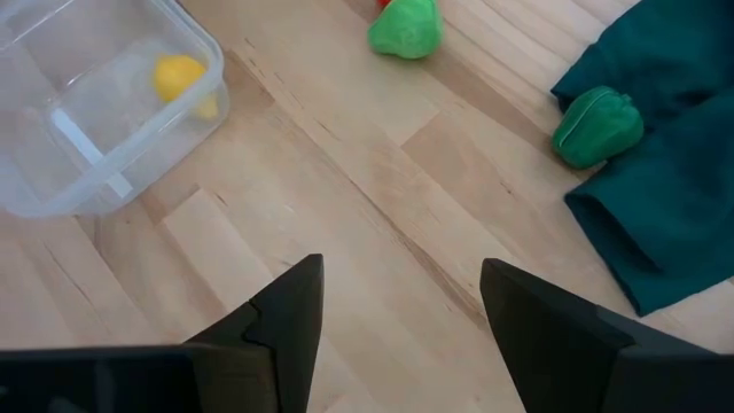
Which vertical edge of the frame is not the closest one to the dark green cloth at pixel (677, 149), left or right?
left
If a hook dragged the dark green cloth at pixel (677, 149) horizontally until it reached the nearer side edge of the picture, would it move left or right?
right
